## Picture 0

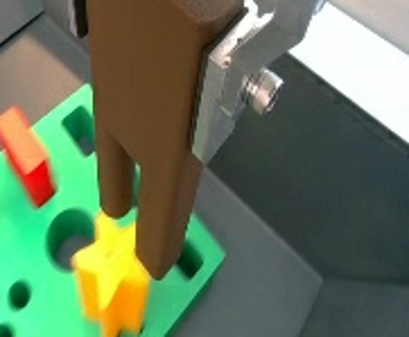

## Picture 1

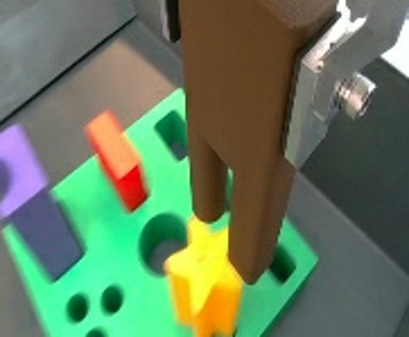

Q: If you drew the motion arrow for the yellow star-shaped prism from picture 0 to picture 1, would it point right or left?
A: right
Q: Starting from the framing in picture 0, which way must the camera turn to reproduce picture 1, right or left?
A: left
